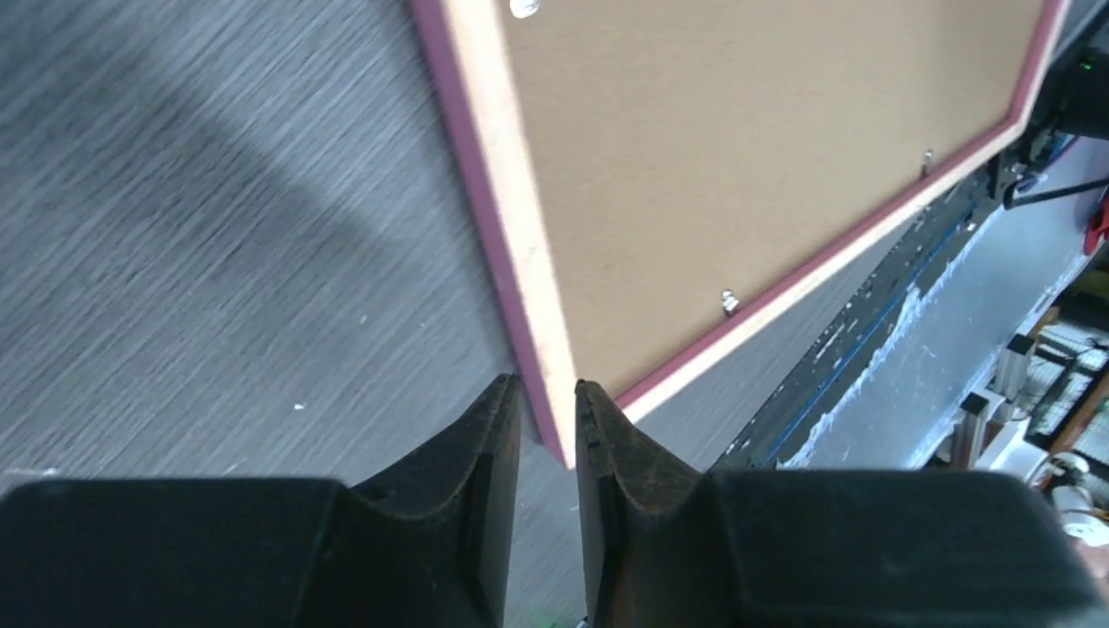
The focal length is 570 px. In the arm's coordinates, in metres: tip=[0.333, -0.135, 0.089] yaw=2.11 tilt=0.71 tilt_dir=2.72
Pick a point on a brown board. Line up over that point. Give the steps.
Brown board: at (702, 143)
Spot straight below the gripper: (433, 292)
Gap right in the image ≈ 0.124 m
Gap up in the image ≈ 0.039 m
Image right, in the arm's axes = (cos(yaw), sin(yaw)) = (cos(2.11), sin(2.11)) = (-0.513, 0.858)
Image up, in the arm's axes = (-sin(yaw), cos(yaw)) = (-0.858, -0.513)
Move = gap right × image right + gap up × image up = 0.124 × (-0.513, 0.858) + 0.039 × (-0.858, -0.513) = (-0.097, 0.086) m
New position = tip + move = (0.333, -0.135) + (-0.097, 0.086) = (0.236, -0.049) m
Length of the move = √((-0.097)² + 0.086²) = 0.130 m
Lined up before moving (within 0.02 m)? 0.130 ≥ 0.02, so no
